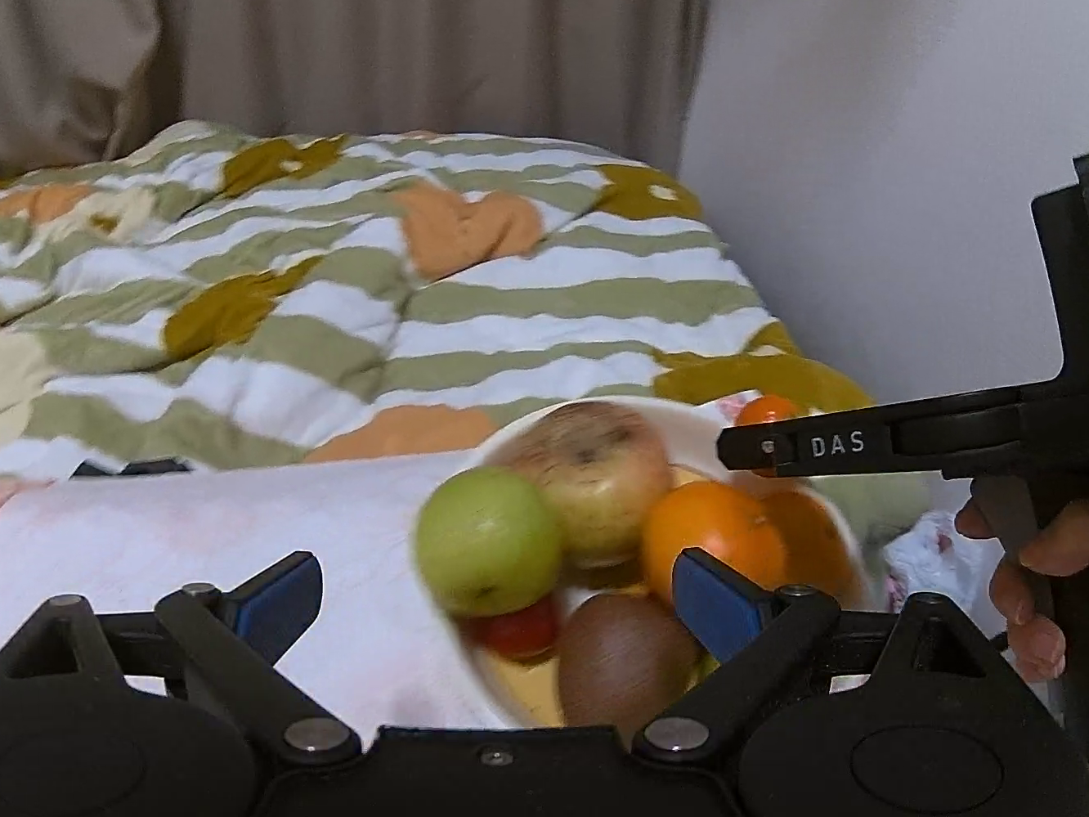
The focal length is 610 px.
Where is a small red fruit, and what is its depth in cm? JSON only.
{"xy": [522, 635], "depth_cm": 22.6}
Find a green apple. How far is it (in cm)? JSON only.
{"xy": [486, 542], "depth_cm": 20.3}
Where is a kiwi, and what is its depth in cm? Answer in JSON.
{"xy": [627, 657], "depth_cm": 20.5}
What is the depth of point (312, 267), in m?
0.73
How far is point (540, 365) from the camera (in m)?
0.62
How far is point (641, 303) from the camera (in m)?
0.74
